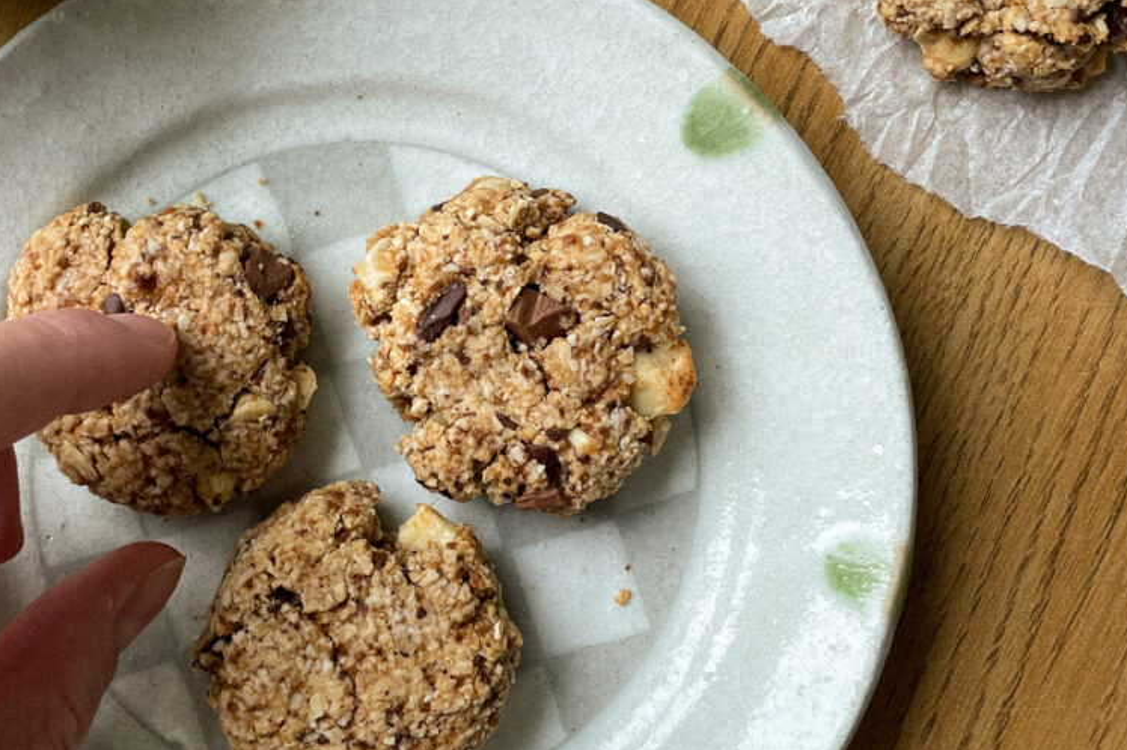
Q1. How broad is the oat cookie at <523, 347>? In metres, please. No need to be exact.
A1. 0.05 m

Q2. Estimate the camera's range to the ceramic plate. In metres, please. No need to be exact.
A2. 0.36 m

